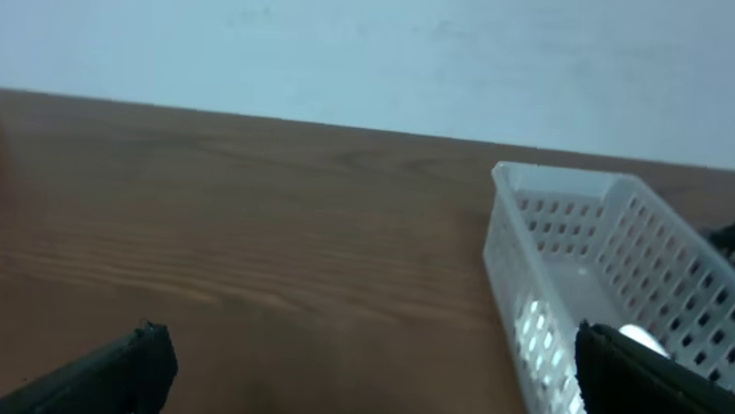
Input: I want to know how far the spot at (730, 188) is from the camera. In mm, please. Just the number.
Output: 579
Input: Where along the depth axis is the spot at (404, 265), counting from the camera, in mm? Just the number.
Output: 380
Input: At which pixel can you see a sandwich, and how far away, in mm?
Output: not found
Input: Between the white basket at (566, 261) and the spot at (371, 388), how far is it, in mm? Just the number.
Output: 229
